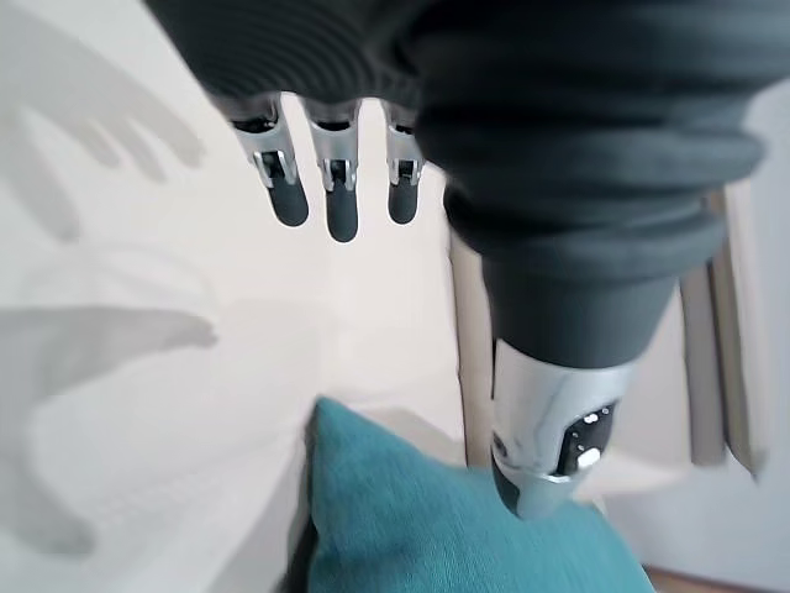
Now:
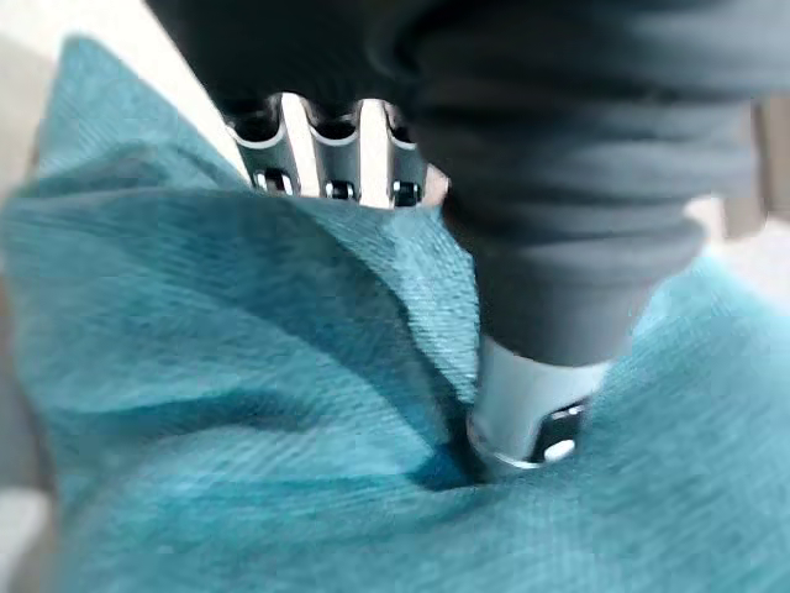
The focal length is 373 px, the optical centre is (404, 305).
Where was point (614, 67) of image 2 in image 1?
on the gripper
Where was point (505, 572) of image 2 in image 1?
out of view
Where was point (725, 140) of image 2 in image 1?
on the gripper
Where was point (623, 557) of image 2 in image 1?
out of view
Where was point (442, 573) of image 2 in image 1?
out of view
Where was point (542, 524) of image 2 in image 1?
out of view
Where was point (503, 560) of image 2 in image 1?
out of view
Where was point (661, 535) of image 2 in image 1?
out of view
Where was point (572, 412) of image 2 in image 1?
on the gripper
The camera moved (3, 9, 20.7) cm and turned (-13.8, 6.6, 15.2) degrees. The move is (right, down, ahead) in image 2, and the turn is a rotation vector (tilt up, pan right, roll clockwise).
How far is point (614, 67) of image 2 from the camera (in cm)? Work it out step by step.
Same point in image 1: it moves with the camera, so can't triangulate
Estimated depth ≈ 4.4 cm
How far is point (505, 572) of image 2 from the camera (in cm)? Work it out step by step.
Same point in image 1: out of view, so can't triangulate
Estimated depth ≈ 8.2 cm
